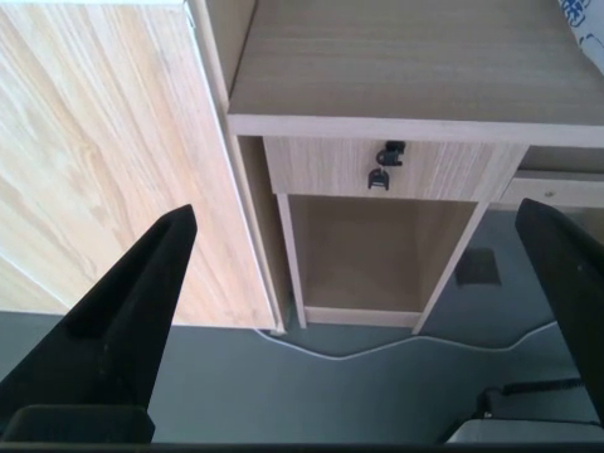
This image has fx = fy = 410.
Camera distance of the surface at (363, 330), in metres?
1.036 metres
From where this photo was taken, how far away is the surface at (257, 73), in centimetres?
46.8 centimetres
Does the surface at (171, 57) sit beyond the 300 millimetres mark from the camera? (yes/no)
yes
